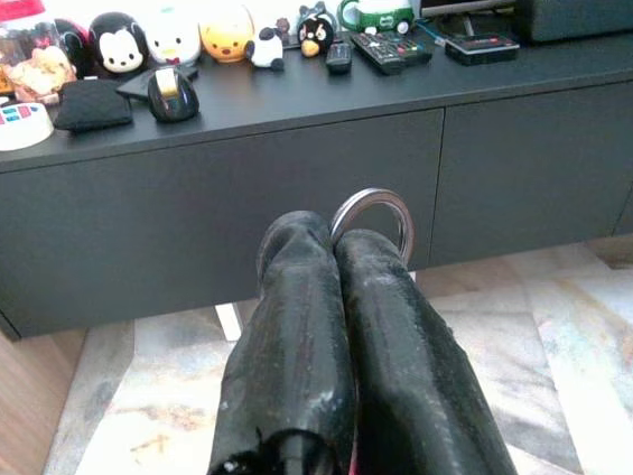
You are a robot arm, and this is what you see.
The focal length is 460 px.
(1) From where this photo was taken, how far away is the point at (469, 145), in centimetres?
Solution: 72.9cm
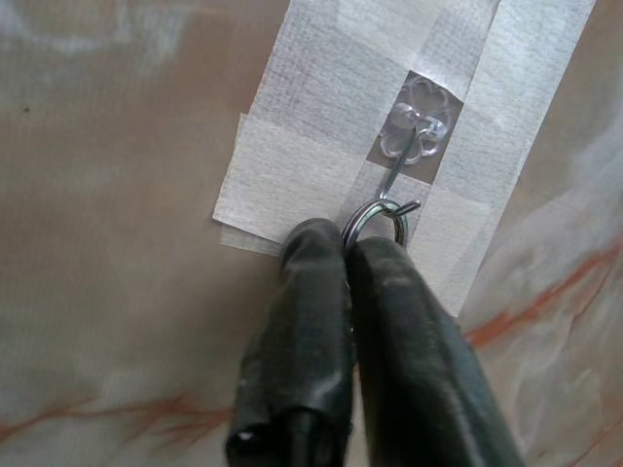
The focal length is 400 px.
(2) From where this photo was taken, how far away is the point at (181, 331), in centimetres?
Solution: 10.6cm
